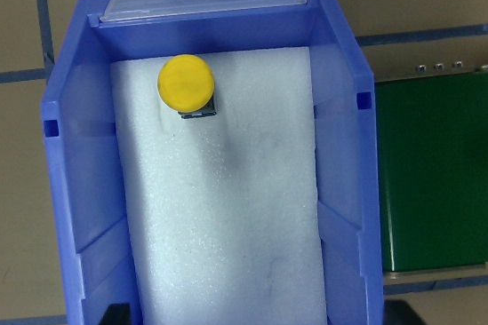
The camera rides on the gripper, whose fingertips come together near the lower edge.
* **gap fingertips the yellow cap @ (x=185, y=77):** 0.17m
